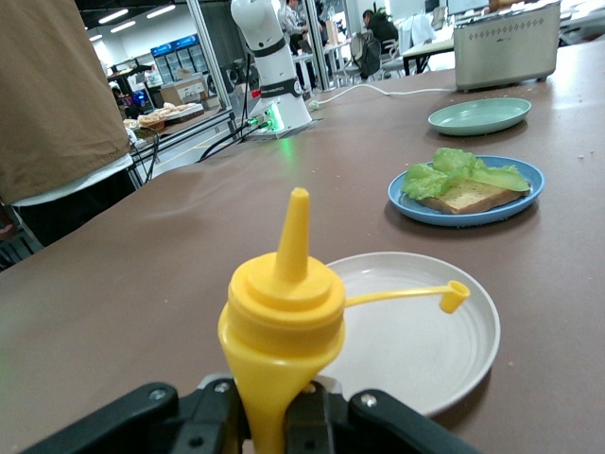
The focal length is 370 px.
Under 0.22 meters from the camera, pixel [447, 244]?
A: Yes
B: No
B
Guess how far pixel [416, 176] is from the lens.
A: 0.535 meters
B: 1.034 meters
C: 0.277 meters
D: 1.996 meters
A
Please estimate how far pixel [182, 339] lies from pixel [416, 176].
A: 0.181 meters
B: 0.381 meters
B
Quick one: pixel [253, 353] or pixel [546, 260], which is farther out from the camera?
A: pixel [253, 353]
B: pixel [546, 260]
B
